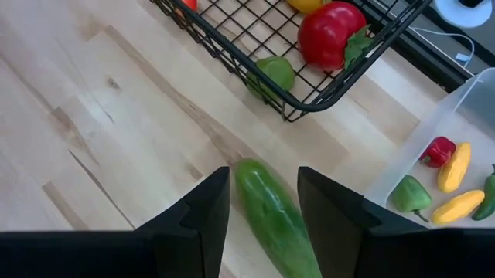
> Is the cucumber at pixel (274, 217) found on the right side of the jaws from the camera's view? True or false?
true
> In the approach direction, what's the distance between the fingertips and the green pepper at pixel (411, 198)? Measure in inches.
around 4.3 inches
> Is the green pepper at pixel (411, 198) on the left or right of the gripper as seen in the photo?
right
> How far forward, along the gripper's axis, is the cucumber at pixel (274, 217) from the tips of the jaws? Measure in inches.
around 3.5 inches
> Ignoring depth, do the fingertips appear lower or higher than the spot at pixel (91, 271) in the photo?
higher
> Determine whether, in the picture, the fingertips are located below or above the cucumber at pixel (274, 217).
above
